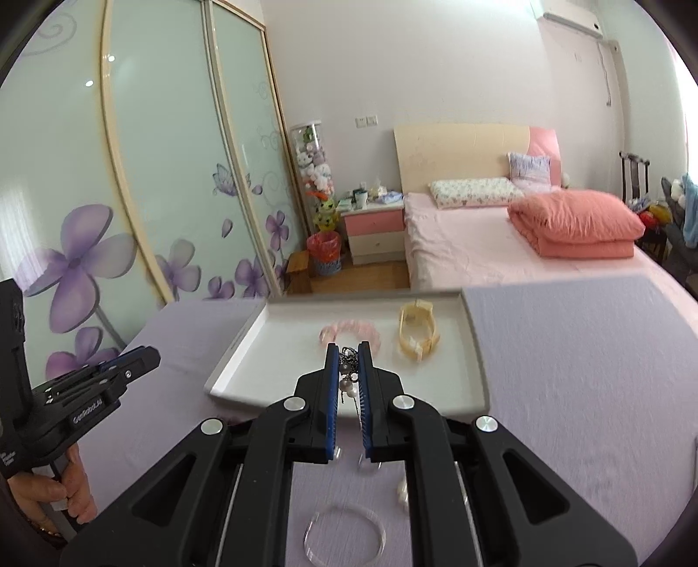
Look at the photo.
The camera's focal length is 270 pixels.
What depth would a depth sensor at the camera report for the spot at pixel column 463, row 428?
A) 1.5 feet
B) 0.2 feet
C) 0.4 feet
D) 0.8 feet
B
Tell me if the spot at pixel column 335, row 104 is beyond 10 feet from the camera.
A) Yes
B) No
B
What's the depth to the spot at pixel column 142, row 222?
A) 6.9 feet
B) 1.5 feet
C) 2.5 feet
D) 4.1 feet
C
